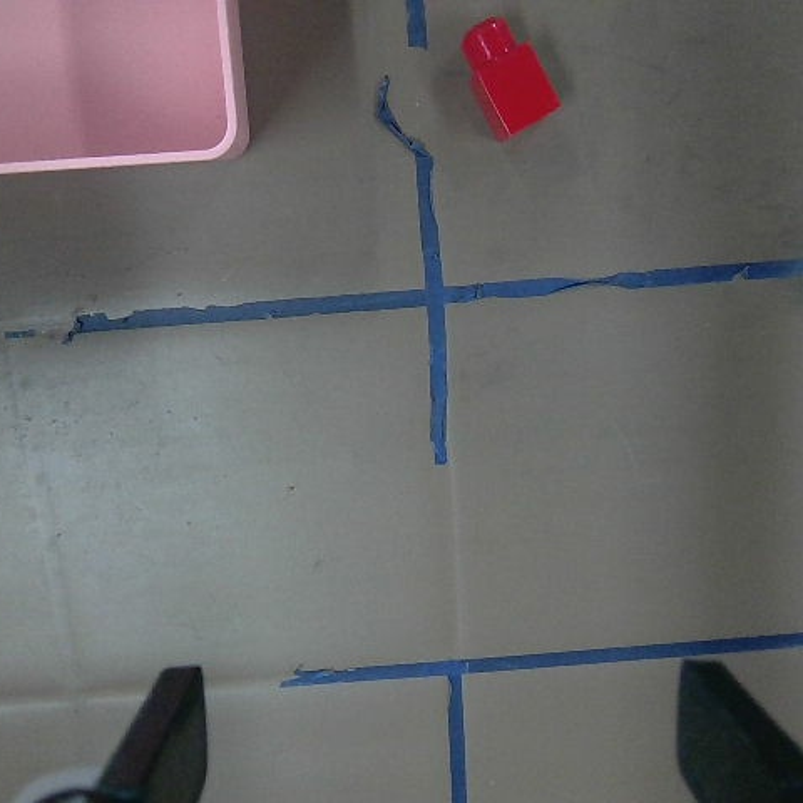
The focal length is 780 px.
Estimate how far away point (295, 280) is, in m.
0.444
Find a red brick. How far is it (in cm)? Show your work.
Location: (511, 77)
Endpoints: (474, 90), (537, 58)
Apparent size = sqrt((537 - 474)^2 + (90 - 58)^2) = 71 px
Physical size: about 3.4 cm
Depth = focal length * physical size / apparent size = 780 * 3.4 / 71 = 37.4 cm
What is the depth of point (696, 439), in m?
0.471
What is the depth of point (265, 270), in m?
0.442
